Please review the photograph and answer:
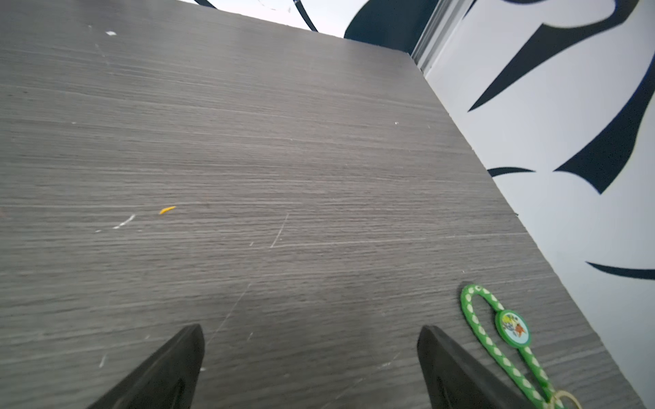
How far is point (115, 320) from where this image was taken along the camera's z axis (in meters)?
0.113

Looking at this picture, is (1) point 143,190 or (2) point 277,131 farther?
(2) point 277,131

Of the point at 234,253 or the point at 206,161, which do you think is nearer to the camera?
the point at 234,253

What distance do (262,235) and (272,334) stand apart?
58mm

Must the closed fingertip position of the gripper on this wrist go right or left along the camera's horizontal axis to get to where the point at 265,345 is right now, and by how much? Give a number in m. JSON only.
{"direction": "left", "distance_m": 0.027}

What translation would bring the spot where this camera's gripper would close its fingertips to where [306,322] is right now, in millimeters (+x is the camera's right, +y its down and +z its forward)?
(-6, 12, 38)

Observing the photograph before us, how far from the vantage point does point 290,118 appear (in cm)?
23.4

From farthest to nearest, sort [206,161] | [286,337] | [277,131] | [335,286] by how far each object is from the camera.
[277,131], [206,161], [335,286], [286,337]

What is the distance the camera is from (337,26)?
38.7 centimetres

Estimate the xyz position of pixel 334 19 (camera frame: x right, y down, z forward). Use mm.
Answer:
(32, -289, 381)

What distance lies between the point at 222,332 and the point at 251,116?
174 mm

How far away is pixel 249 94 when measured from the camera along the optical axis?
9.39 inches

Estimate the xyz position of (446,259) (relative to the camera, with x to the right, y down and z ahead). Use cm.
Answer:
(10.5, 4.0, 18.5)

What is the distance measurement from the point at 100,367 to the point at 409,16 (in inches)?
21.09

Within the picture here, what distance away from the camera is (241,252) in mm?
147

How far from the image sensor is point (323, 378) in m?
0.121

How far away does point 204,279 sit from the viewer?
133 mm

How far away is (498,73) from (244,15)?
380 millimetres

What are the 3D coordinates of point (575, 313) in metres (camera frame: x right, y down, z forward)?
(0.214, 0.082, 0.189)

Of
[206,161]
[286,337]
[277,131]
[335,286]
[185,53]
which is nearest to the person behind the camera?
[286,337]

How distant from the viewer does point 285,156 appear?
203mm

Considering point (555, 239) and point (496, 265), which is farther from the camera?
point (555, 239)

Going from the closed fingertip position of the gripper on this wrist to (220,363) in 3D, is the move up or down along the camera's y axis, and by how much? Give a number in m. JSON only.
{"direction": "down", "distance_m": 0.022}

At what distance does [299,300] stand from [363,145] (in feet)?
0.537

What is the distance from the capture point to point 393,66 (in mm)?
367

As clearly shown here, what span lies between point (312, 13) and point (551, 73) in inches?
13.22

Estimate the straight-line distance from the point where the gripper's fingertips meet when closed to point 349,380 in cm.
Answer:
4.9
